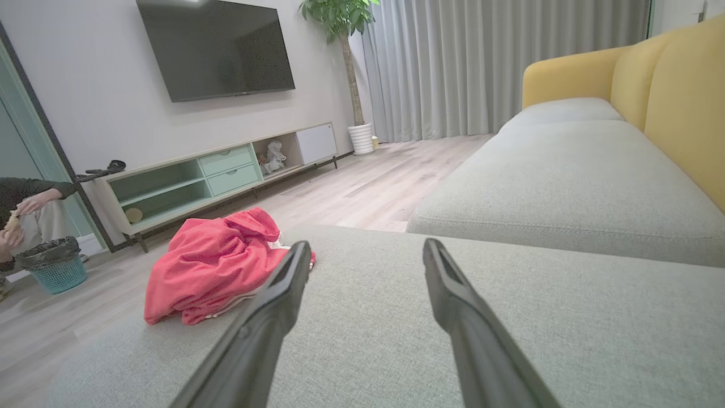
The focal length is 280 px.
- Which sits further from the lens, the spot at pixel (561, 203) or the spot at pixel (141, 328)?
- the spot at pixel (561, 203)
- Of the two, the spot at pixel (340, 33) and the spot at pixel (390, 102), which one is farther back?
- the spot at pixel (390, 102)
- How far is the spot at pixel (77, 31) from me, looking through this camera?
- 5.2 ft
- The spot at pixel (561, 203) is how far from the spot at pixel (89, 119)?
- 8.1 ft
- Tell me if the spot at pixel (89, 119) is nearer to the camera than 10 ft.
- yes
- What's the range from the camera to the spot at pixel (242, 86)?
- 7.9 ft
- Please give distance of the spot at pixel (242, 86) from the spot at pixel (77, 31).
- 3.5 ft
